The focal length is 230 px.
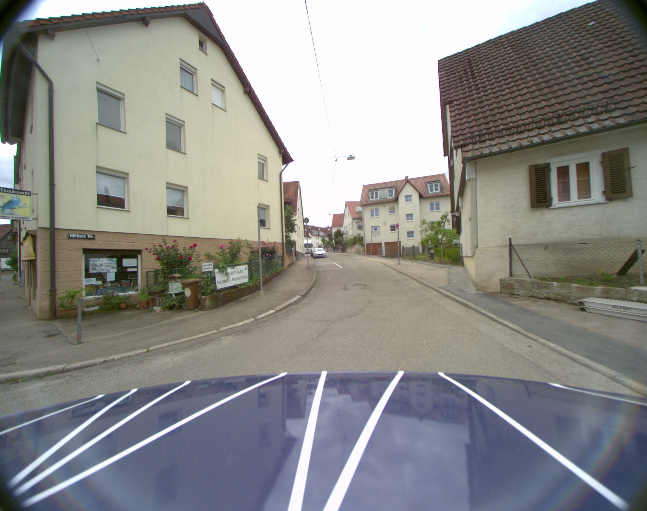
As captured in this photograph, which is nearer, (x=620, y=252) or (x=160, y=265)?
(x=620, y=252)

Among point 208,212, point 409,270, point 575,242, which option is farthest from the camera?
point 409,270

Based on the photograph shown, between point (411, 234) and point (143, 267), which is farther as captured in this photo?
point (411, 234)

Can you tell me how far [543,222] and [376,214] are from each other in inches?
1213

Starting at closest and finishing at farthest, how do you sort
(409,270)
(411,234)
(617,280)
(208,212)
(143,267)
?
(617,280)
(143,267)
(208,212)
(409,270)
(411,234)

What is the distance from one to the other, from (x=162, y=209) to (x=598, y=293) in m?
13.5

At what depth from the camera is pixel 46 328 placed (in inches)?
254

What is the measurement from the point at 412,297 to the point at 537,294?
288 cm

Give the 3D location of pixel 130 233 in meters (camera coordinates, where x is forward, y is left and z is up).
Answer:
(8.65, 7.40, 0.91)

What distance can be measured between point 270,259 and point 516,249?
916 centimetres

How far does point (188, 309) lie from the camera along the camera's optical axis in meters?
6.79

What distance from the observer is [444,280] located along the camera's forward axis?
29.7 feet

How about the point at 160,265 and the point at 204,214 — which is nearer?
the point at 160,265

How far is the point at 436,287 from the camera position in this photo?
7880 millimetres

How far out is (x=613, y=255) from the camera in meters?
5.08

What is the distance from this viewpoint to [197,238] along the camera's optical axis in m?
10.6

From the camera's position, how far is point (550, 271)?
18.3 ft

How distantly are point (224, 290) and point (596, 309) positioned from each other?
8.72 m

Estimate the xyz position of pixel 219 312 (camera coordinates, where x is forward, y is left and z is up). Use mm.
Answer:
(6682, 3088, -1585)

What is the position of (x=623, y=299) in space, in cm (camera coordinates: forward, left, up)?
(413, -543, -75)

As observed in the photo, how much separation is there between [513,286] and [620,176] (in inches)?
127

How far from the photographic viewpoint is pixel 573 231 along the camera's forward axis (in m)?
5.50

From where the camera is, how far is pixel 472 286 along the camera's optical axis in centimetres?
754
